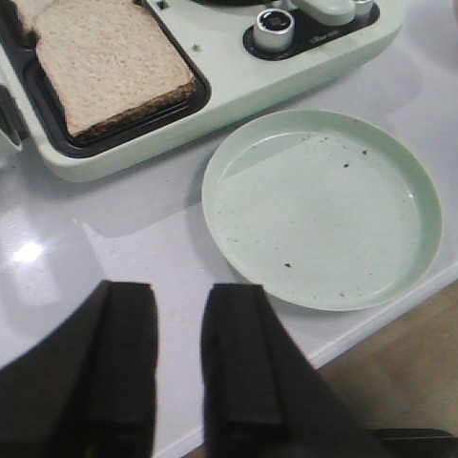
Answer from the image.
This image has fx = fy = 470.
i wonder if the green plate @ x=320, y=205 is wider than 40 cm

no

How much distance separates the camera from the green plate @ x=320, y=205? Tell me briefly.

Relative to the camera, the green plate @ x=320, y=205 sits at a depth of 38.9 cm.

